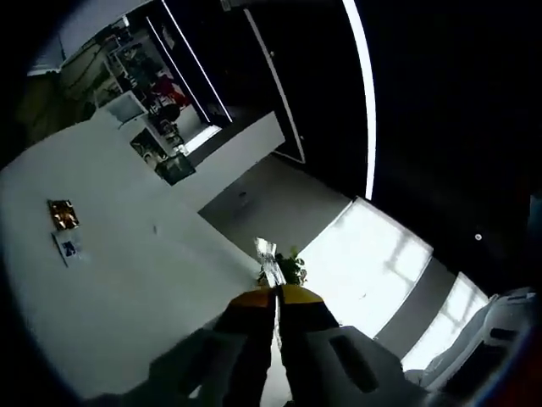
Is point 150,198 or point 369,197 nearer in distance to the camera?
point 150,198

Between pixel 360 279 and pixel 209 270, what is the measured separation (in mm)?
2332

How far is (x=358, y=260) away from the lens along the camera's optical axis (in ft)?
7.82

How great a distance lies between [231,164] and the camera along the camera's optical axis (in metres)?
3.01

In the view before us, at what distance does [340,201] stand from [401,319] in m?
2.27

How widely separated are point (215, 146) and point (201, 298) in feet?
9.24

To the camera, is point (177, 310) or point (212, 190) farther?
point (212, 190)

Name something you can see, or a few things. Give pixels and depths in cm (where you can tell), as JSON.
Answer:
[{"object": "gold sachet", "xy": [62, 214]}, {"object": "small white card", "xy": [69, 248]}, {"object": "green plant", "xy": [292, 270], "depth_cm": 114.6}, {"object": "white table", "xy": [127, 297]}]

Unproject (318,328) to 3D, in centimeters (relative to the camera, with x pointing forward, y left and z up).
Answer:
(6.0, -1.9, -5.3)

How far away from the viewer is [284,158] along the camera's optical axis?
4.17m

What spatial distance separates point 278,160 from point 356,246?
8.662 ft

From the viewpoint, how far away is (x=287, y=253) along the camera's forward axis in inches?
109.34

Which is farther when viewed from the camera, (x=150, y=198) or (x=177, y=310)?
(x=150, y=198)

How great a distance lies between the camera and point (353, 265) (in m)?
2.37

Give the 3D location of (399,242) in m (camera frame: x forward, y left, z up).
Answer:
(2.260, -1.969, -0.618)

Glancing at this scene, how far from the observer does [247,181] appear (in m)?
4.00

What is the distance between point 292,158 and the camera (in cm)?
398.3

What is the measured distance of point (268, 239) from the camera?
9.916 feet
